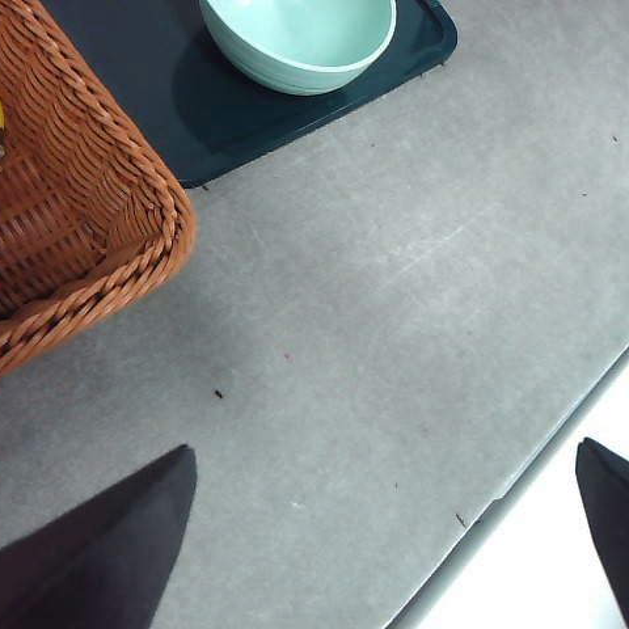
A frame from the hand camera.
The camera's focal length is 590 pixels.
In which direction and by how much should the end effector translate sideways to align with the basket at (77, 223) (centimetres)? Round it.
left 16cm
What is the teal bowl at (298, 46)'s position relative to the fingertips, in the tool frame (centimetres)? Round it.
left 6cm / up 10cm / forward 34cm
